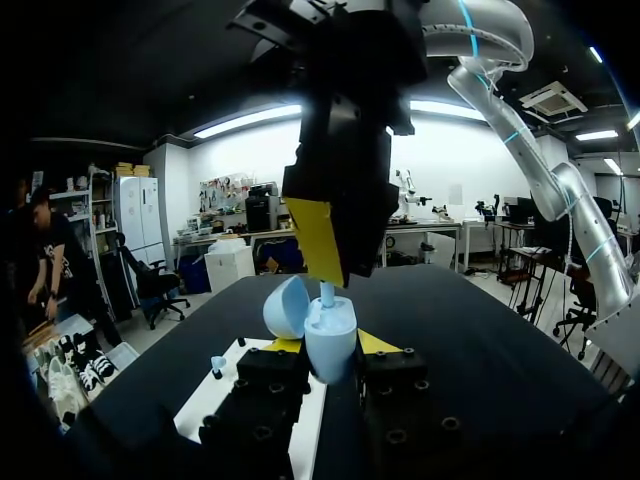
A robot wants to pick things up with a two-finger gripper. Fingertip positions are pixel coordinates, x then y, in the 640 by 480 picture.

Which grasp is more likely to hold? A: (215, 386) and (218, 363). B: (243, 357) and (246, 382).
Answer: A

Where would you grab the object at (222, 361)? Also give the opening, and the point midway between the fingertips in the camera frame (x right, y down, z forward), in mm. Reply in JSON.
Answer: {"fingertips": [[201, 374], [242, 368]], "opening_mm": 61, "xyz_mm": [-145, 154, 210]}

